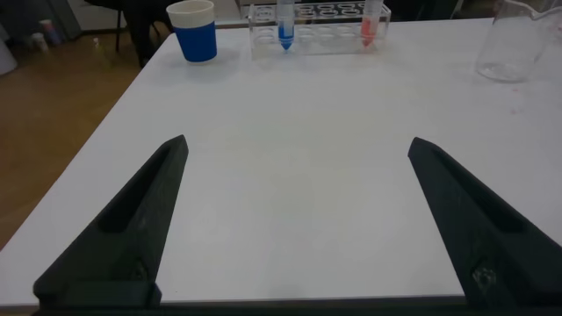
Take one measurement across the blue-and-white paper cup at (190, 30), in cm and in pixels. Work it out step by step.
Physical span ~ 6.4 cm
Endpoints: (175, 32), (215, 29)
Span in the image = sqrt((215 - 175)**2 + (32 - 29)**2) = 40 px
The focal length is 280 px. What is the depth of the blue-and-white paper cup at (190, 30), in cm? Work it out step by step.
Distance from the camera = focal length * physical span / span in the image = 280 * 6.4 / 40 = 44.8 cm
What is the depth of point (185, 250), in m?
0.241
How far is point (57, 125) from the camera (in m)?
1.660
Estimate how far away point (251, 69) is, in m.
0.484
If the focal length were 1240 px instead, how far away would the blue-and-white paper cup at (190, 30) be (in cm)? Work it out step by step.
Distance from the camera = focal length * physical span / span in the image = 1240 * 6.4 / 40 = 198.4 cm
